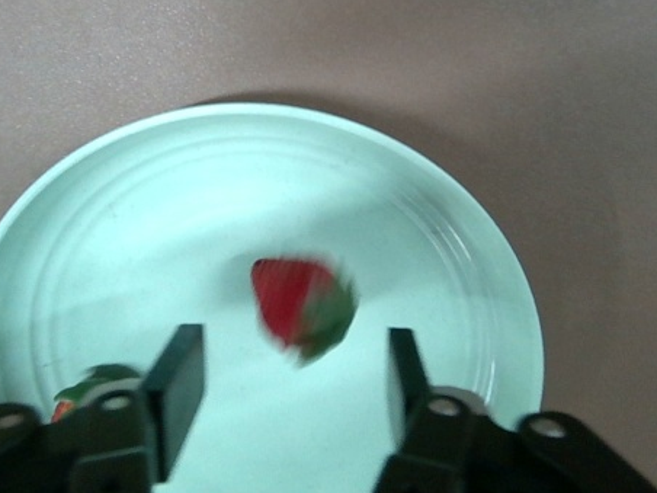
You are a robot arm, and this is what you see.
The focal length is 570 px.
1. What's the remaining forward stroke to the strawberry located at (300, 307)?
0.012 metres
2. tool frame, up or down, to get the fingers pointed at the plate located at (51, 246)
up
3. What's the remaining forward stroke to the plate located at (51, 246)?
0.031 metres
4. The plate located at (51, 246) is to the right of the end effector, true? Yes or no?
no
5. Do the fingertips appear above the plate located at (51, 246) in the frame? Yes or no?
no
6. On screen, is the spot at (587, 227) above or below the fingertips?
above
